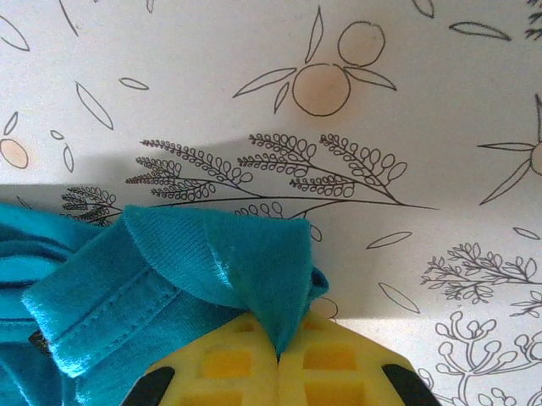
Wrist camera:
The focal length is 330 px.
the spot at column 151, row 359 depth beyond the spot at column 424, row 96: 2.9 cm
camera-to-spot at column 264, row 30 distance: 6.4 cm
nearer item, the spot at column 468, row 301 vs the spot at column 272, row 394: The spot at column 272, row 394
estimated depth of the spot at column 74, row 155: 9.0 cm
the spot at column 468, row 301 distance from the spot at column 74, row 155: 11.0 cm
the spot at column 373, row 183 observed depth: 7.3 cm
